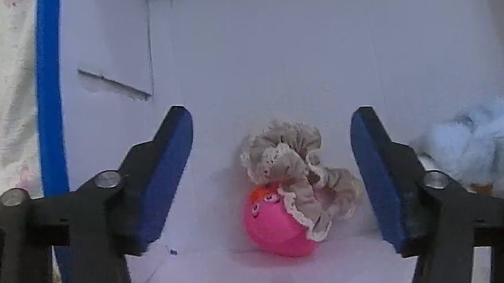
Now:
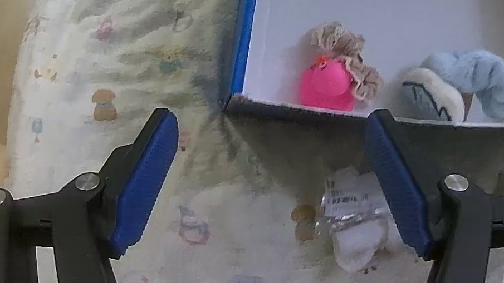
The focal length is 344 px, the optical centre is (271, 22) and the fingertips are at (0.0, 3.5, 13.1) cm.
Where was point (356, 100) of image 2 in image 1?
[315, 242]
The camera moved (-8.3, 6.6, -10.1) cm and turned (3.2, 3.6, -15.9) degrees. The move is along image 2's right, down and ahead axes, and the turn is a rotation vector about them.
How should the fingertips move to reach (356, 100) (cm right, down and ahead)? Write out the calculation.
In image 1: (315, 242)
Lens distortion: too large to triangulate
Depth ≈ 25.3 cm
Right of the camera ≈ 6.5 cm
Down from the camera ≈ 6.0 cm
From the fingertips = (right, down, depth) - fingertips = (6.5, 6.0, 25.3) - (0.0, 3.5, 13.1) = (6.5, 2.5, 12.2) cm
Would the fingertips close on that exact spot? no
